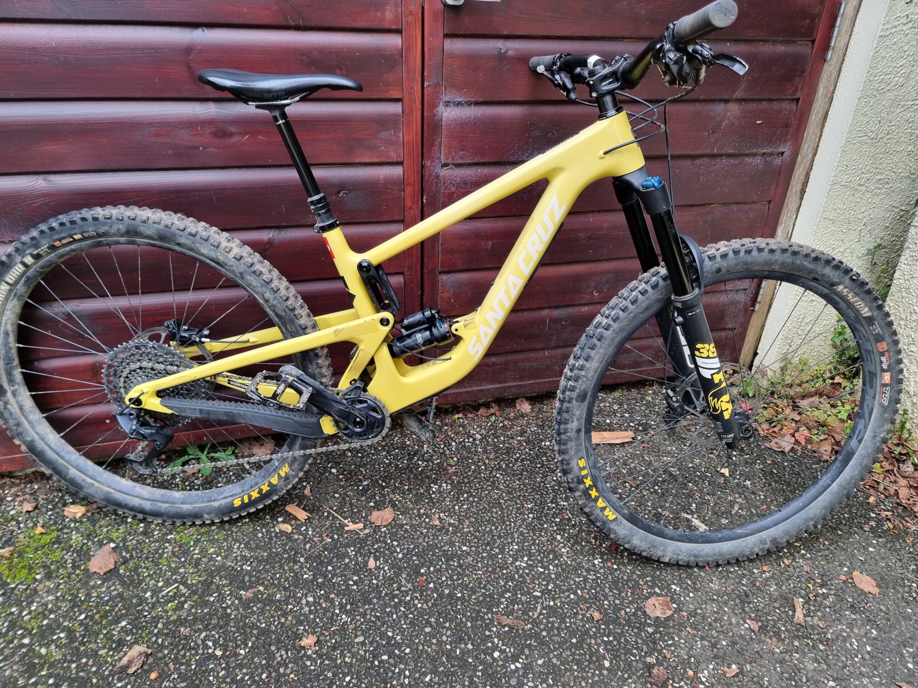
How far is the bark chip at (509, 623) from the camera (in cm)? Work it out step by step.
Edge pixels: (494, 617), (525, 626)
Physical span ≈ 6.5 cm
Span in pixels = √((525 − 494)² + (626 − 617)²) = 32 px
Focal length ≈ 640 px
Distance from the camera = focal length × physical span / span in pixels = 640 × 6.5 / 32 = 130.0 cm
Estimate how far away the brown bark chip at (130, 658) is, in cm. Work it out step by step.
Edge pixels: (141, 646), (116, 674)
Physical span ≈ 7.0 cm
Span in pixels = √((141 − 116)² + (674 − 646)²) = 38 px
Distance from the camera = focal length × physical span / span in pixels = 640 × 7.0 / 38 = 117.9 cm
